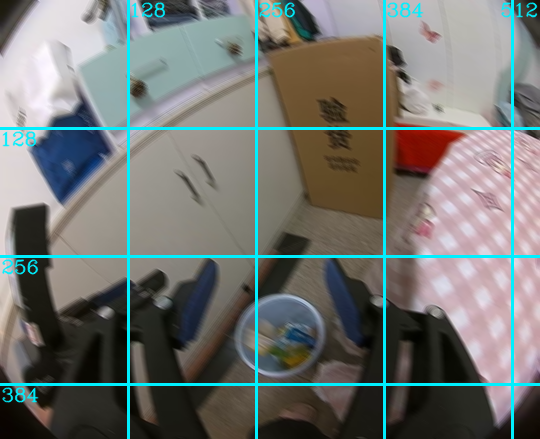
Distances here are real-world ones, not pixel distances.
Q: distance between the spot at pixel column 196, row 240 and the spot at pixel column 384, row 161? 76.4 cm
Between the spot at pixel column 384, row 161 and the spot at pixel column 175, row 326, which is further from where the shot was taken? the spot at pixel column 384, row 161
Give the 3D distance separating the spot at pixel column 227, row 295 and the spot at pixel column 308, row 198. 70.1 cm
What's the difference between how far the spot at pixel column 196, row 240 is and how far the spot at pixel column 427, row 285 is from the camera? 52.1 cm
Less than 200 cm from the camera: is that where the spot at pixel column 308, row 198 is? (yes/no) yes
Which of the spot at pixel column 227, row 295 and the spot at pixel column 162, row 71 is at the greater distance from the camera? the spot at pixel column 227, row 295
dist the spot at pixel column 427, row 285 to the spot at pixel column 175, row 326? 12.9 cm
